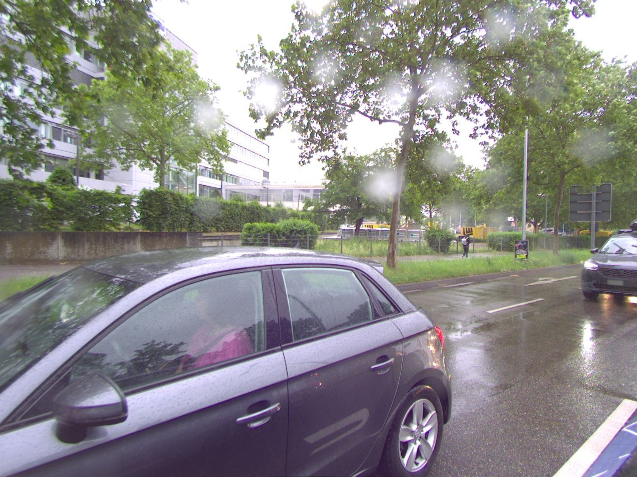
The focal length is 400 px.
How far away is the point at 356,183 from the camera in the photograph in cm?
3508

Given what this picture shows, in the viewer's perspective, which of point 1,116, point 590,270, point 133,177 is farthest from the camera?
point 133,177

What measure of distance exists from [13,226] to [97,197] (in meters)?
2.92

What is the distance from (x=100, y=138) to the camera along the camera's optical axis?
28.7 m

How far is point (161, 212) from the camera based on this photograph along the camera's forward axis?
17.8m

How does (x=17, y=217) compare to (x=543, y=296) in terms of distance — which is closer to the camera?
(x=543, y=296)

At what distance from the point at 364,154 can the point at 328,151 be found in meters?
21.1

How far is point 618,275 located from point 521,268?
7629 millimetres

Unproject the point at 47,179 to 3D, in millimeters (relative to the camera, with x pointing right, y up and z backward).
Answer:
(-12017, 2519, -17457)

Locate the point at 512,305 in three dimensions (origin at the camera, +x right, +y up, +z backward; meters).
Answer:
(4.14, -1.38, -8.46)

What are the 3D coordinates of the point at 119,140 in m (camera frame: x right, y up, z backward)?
(-13.95, 6.64, -27.65)

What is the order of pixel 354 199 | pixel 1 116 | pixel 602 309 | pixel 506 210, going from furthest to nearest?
pixel 506 210 > pixel 354 199 > pixel 602 309 > pixel 1 116

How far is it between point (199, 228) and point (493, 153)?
17917 millimetres

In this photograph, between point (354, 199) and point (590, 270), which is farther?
point (354, 199)

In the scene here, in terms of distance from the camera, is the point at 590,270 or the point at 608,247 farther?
the point at 608,247

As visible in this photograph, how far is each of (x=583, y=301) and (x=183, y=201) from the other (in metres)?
16.3

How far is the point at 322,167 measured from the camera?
50.9ft

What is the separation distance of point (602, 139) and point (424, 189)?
440 inches

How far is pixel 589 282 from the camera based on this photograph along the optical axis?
9.38 metres

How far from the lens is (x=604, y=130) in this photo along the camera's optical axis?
2197cm

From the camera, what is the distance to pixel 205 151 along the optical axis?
1310 inches

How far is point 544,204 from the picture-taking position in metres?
51.2

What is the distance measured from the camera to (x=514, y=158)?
76.8ft
